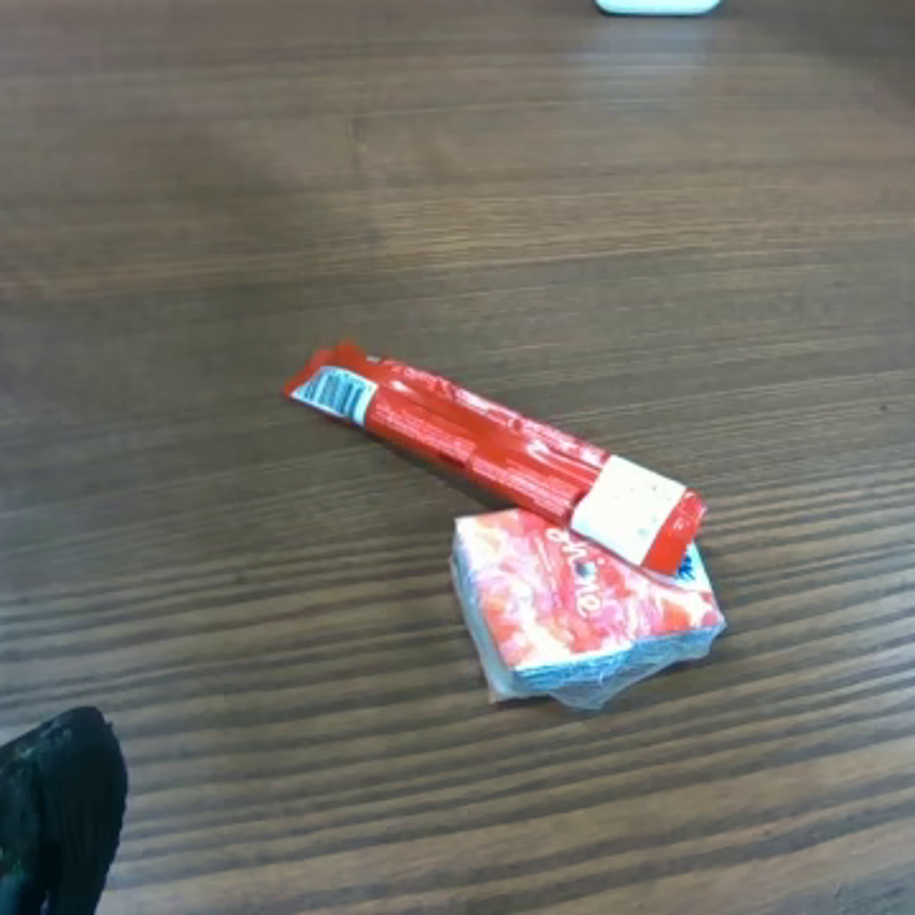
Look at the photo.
So is the red-and-white packet at (590, 491) left of the fingers, or right of them? Answer in a sentence.
In this image, the red-and-white packet at (590, 491) sits on the gripper's right.
how far away is the red-and-white packet at (590, 491) from the camera in this shot
Answer in a sentence.
From the lens, the red-and-white packet at (590, 491) is about 25.1 centimetres away.
